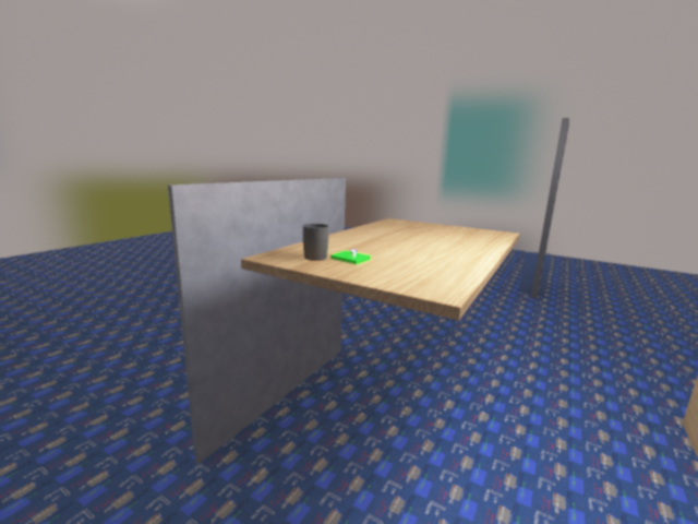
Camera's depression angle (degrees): 15 degrees
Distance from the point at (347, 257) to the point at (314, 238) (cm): 10 cm
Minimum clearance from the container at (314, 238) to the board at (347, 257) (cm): 1 cm
